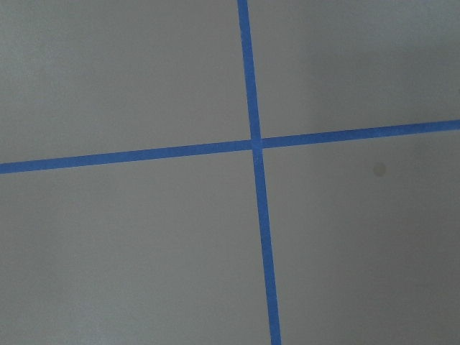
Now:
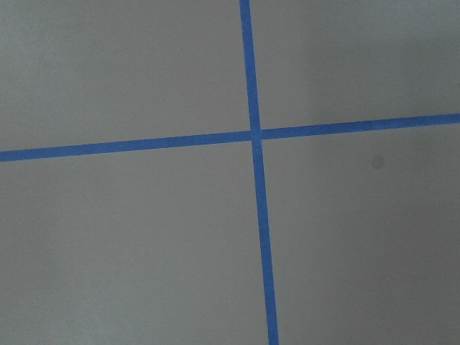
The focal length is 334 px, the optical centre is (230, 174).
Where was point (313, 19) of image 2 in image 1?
[312, 28]
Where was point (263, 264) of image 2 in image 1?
[265, 273]
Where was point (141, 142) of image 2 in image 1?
[142, 153]
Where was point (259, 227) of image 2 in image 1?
[261, 236]
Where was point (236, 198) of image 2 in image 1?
[237, 208]
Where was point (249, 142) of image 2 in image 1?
[250, 151]
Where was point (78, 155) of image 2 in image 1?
[79, 166]
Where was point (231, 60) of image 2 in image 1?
[231, 70]
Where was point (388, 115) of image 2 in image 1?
[389, 122]
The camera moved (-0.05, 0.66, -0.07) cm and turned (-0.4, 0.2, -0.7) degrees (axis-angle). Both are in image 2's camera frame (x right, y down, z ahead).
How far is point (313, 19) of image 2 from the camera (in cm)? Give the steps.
Match in image 1: (312, 28)
Lens distortion: small
With the camera's turn undone = (312, 28) rotated by (0.4, -0.2, 0.7) degrees = (313, 26)
Disparity in y = 26 − 19 = 7 px, too small to triangulate
Depth ≈ 33.1 cm
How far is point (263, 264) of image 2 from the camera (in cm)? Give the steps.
Match in image 1: (265, 273)
Lens distortion: small
With the camera's turn undone = (265, 273) rotated by (0.4, -0.2, 0.7) degrees = (263, 271)
Disparity in y = 271 − 264 = 7 px, too small to triangulate
Depth ≈ 33.1 cm
